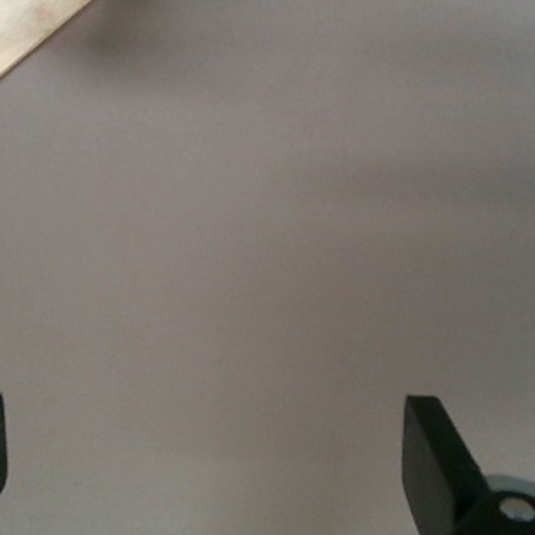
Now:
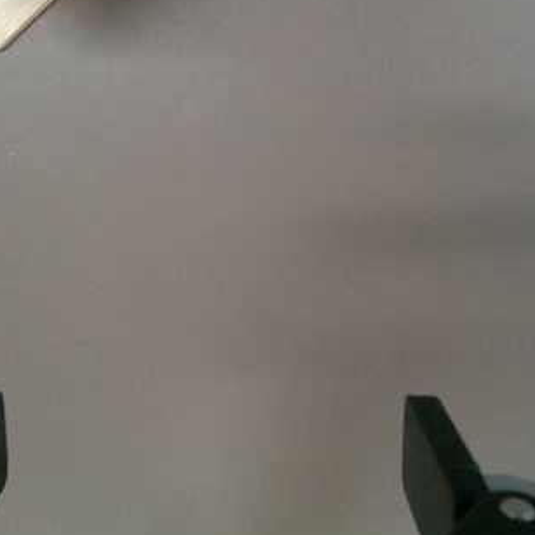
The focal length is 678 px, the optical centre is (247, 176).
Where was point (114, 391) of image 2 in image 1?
[88, 450]
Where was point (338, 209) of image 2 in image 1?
[335, 287]
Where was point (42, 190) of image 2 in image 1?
[20, 245]
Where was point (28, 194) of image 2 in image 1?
[5, 247]
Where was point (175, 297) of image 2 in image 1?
[156, 362]
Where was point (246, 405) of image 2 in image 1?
[225, 473]
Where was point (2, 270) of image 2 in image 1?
out of view
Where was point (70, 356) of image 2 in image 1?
[44, 413]
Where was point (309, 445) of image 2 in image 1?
[287, 516]
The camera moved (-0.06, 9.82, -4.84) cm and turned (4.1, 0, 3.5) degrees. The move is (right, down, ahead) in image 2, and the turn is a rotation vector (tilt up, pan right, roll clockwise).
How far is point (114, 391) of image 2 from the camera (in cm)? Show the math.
Match in image 1: (88, 450)
Lens distortion: small
Without the rotation = (88, 450) rotated by (-4.1, 0, -3.5) degrees = (102, 518)
Shift in y = 518 - 391 = 127 px
Pixels from centre = 518 - 176 = 342 px
Depth = (focal length · move down - pixels from centre · move ahead) / shift = (678 · 9.82 - 342 · (-4.84)) / 127 = (6657.96 - (-1655.28)) / 127 = 8313.24 / 127 = 65.5 cm
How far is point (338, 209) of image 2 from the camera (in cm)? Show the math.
Match in image 1: (335, 287)
Lens distortion: small
Without the rotation = (335, 287) rotated by (-4.1, 0, -3.5) degrees = (344, 332)
Shift in y = 332 - 209 = 123 px
Pixels from centre = 332 - 176 = 156 px
Depth = (focal length · move down - pixels from centre · move ahead) / shift = (678 · 9.82 - 156 · (-4.84)) / 123 = (6657.96 - (-755.04)) / 123 = 7413 / 123 = 60.3 cm
